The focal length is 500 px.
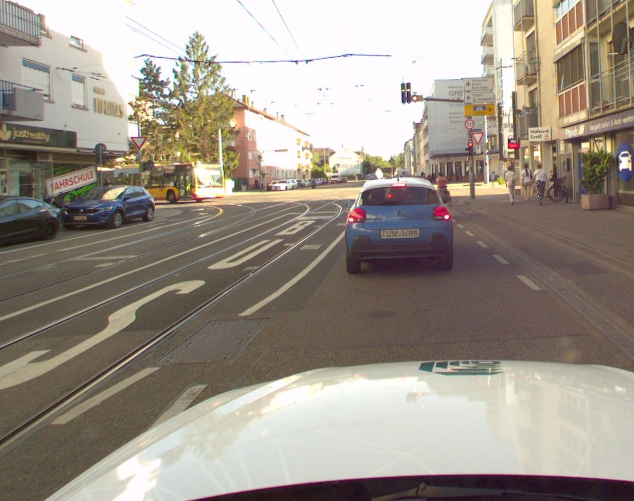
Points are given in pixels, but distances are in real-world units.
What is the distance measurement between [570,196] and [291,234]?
11.5m

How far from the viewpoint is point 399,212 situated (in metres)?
7.48

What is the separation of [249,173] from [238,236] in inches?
2525

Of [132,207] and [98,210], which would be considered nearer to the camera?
[98,210]

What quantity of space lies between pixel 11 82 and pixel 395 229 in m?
20.3

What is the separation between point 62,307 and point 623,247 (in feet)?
27.4

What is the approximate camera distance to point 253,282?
8.00m

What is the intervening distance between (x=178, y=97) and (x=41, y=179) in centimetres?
4019

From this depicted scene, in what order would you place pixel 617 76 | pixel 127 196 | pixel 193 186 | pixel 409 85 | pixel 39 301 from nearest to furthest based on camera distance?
pixel 39 301 < pixel 617 76 < pixel 127 196 < pixel 409 85 < pixel 193 186

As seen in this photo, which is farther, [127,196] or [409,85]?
[409,85]

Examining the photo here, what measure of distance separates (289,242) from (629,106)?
9376mm

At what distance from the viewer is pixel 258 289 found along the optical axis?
7.46 meters

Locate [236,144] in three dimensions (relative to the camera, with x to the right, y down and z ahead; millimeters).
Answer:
(-10709, -15300, 76265)

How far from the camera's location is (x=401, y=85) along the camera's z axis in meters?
25.9

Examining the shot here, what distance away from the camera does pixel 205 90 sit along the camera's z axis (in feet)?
211

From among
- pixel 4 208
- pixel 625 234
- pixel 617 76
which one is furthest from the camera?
pixel 4 208

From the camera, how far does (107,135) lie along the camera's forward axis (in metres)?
28.6

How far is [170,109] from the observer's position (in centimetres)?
6774

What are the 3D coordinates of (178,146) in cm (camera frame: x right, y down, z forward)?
(-1587, -1288, 6662)

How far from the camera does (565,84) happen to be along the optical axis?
16.0m

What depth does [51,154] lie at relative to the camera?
25.5 metres

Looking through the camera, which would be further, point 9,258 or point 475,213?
point 475,213

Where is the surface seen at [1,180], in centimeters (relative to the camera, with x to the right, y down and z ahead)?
(-1198, -303, 2386)
